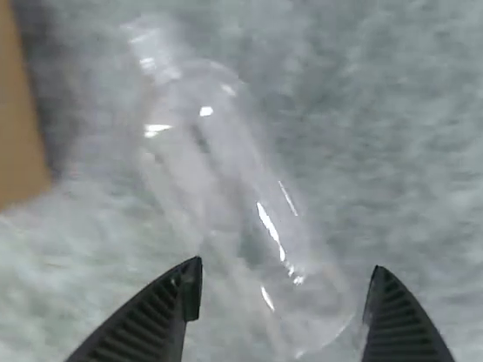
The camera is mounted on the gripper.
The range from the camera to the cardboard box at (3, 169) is 11 centimetres.
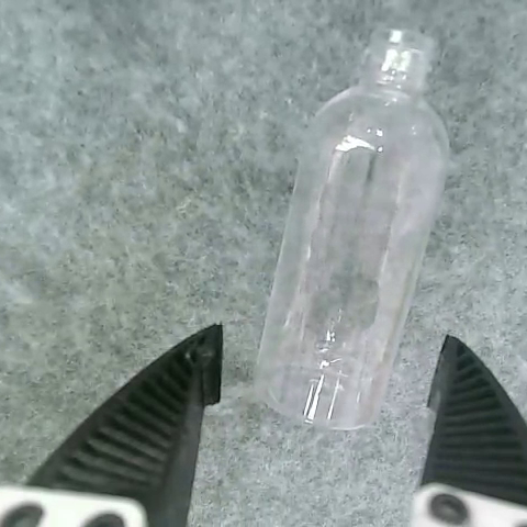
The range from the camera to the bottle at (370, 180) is 16 centimetres.
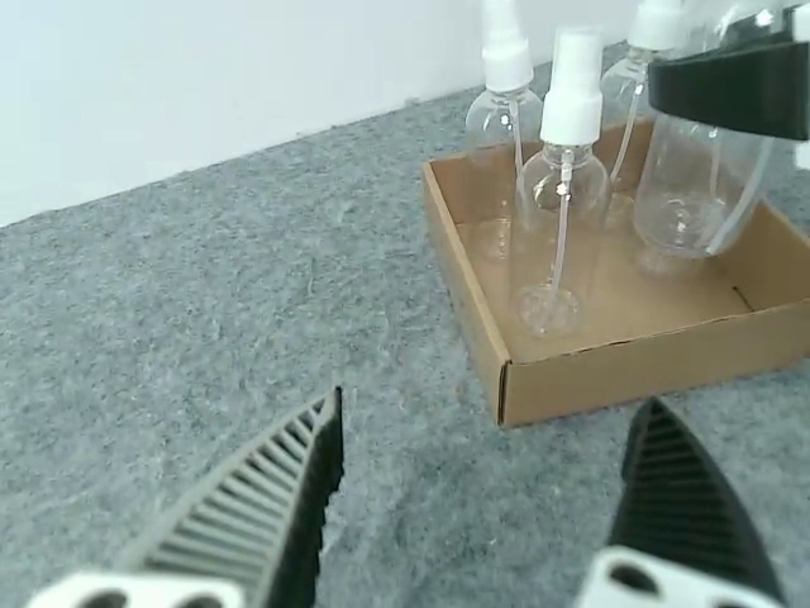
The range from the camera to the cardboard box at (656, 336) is 23 centimetres.
